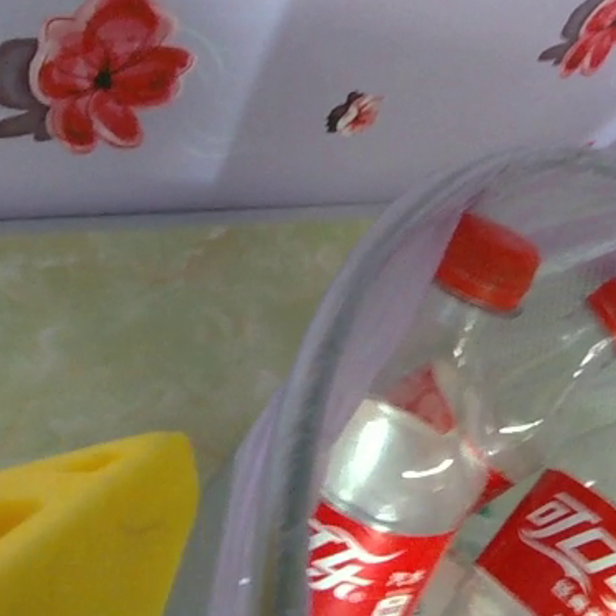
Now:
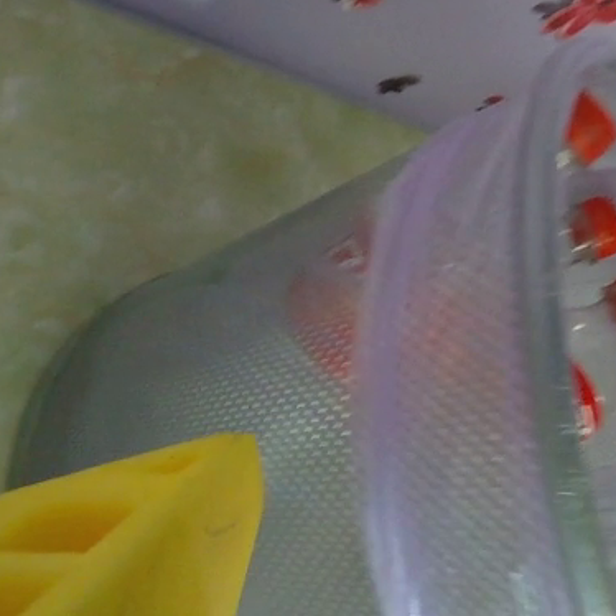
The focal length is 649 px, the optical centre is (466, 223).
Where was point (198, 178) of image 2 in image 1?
[247, 354]
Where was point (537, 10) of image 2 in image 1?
[545, 58]
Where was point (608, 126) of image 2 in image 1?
[519, 255]
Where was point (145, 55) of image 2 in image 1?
[171, 253]
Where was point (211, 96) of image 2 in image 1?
[245, 266]
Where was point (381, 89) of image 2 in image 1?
hidden
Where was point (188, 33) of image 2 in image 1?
[211, 214]
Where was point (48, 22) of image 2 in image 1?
[70, 261]
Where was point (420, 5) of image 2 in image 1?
[419, 103]
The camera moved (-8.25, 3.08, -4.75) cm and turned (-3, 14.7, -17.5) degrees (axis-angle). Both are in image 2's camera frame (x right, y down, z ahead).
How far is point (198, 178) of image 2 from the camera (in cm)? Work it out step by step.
Match in image 1: (247, 354)
Lens distortion: small
With the camera's turn undone = (247, 354) rotated by (3, -14.7, 17.5) degrees = (14, 226)
Disparity in x = 14 − 198 = -184 px
Pixels from centre = 14 − 466 = -452 px
Depth = (focal length × move right − pixels from centre × move ahead) / disparity = (649 × (-8.25) − (-452) × (-4.75)) / (-184) = (-5354.25 − 2147) / (-184) = -7501.25 / (-184) = 40.8 cm
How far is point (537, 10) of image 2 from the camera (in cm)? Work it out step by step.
Match in image 1: (545, 58)
Lens distortion: small
With the camera's turn undone = (545, 58) rotated by (3, -14.7, 17.5) degrees = (432, 30)
Disparity in x = 432 − 537 = -105 px
Pixels from centre = 432 − 466 = -34 px
Depth = (focal length × move right − pixels from centre × move ahead) / disparity = (649 × (-8.25) − (-34) × (-4.75)) / (-105) = (-5354.25 − 161.5) / (-105) = -5515.75 / (-105) = 52.5 cm
